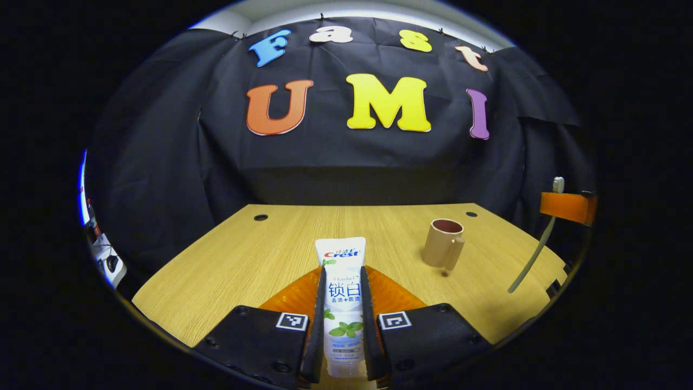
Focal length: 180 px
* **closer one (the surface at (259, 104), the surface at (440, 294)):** The surface at (440, 294)
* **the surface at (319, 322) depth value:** 64 mm
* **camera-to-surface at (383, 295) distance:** 90 mm
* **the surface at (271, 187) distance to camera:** 660 mm
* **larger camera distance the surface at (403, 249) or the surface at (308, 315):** The surface at (403, 249)
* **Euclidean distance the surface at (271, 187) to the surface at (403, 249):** 560 mm
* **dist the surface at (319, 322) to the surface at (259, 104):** 805 mm
